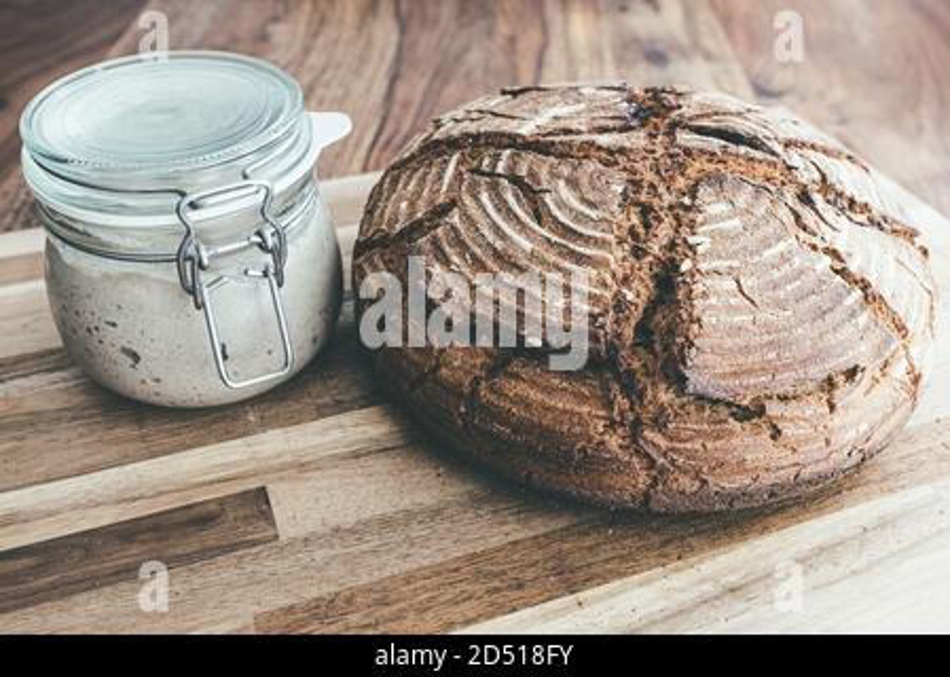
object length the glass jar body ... 10.8 centimetres
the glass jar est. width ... 12.2 centimetres
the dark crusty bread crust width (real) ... 21.2 centimetres
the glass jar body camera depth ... 57.6 centimetres
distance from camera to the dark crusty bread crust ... 56.4 centimetres
